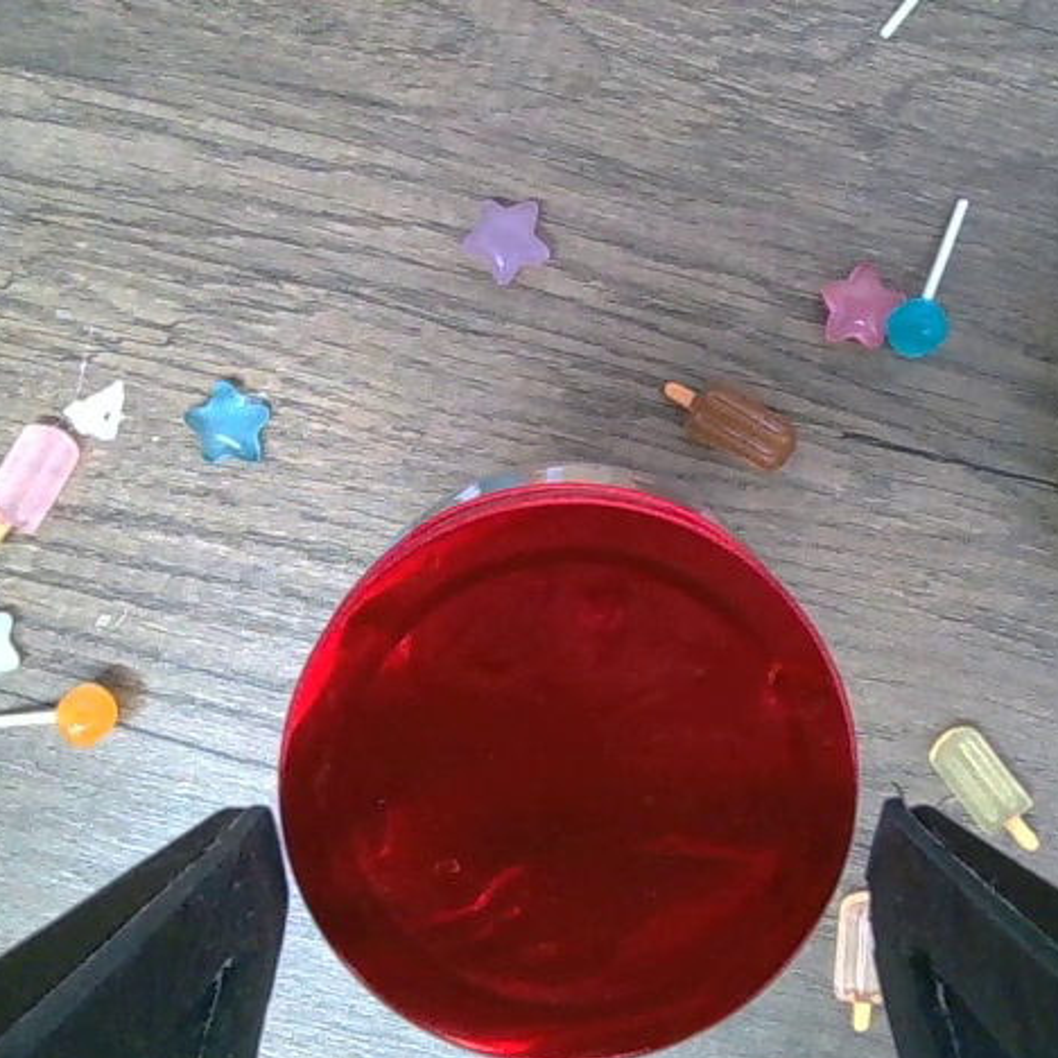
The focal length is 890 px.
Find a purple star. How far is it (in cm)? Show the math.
Position in the image: (507, 243)
Edges: (495, 202), (513, 276)
Span in the image = sqrt((513 - 495)**2 + (276 - 202)**2) = 76 px
Real span ~ 1.9 cm
Depth = focal length * real span / span in the image = 890 * 1.9 / 76 = 22.2 cm
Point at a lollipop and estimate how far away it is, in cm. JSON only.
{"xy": [918, 326], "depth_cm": 21.7}
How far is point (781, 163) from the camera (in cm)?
22.5
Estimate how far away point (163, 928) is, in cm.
7.1
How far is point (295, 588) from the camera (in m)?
0.230
